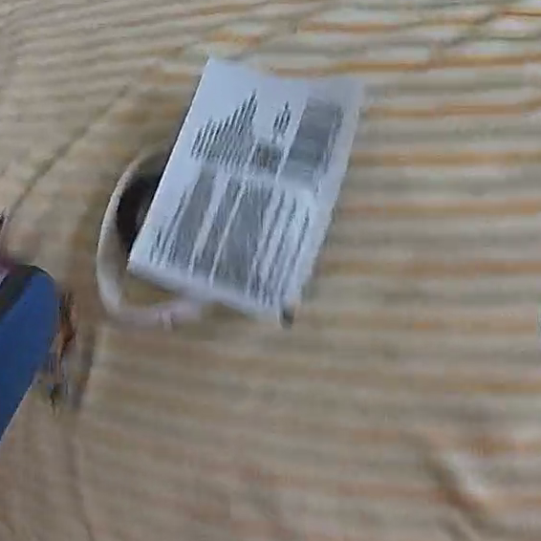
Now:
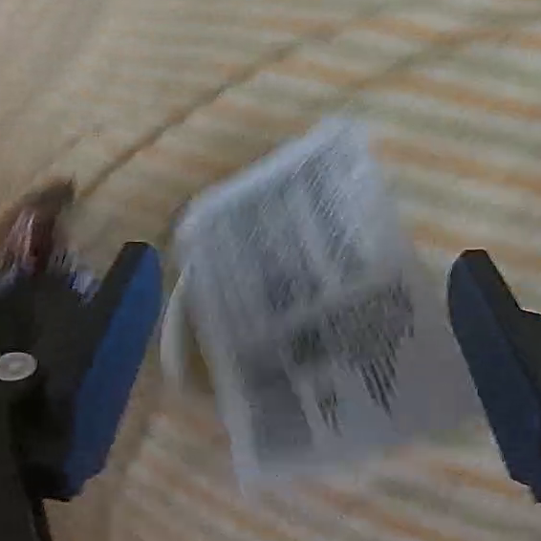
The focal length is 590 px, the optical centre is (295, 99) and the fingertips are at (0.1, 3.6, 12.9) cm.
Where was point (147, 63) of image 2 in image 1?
[52, 100]
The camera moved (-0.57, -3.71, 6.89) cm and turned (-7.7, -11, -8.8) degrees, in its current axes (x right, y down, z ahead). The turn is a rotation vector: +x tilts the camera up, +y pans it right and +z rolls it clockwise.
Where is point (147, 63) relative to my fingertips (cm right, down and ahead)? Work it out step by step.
Match in image 1: (52, 100)
Lens distortion: large, but it has little effect on this depth
Corrected for the turn = (52, 100) rotated by (7.7, 11, 8.8) degrees = (182, -5)
Shift in y = -5 - 63 = -68 px
Pixels from centre = -5 - 99 = -104 px
Depth = (focal length * move down - pixels from centre * move ahead) / shift = (590 * (-3.71) - (-104) * 6.89) / (-68) = (-2188.9 - (-716.56)) / (-68) = -1472.34 / (-68) = 21.7 cm
Right of the camera ≈ -5.6 cm
Down from the camera ≈ -1.4 cm
From the fingertips = (right, down, depth) - fingertips = (-5.6, -1.4, 21.7) - (0.1, 3.6, 12.9) = (-5.7, -5.0, 8.8) cm
Would the fingertips close on that exact spot? no
